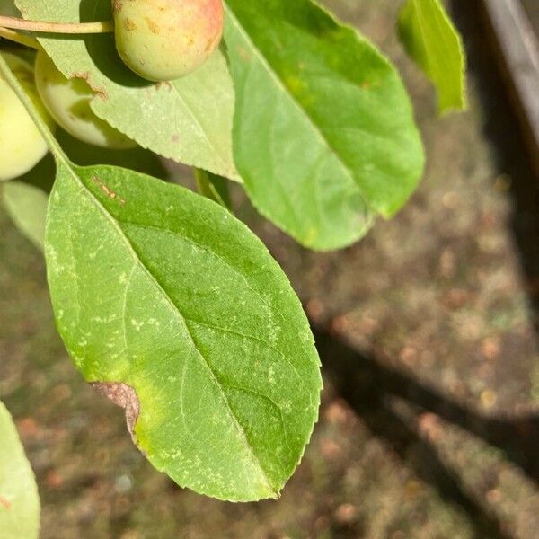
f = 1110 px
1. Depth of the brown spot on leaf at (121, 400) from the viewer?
About 181 mm.
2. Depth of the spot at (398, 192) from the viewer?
About 236 mm.
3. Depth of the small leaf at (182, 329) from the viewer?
About 181 mm.
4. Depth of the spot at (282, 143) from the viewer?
About 227 mm.
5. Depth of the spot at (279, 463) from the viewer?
About 182 mm.
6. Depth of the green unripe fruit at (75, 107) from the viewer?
About 190 mm.
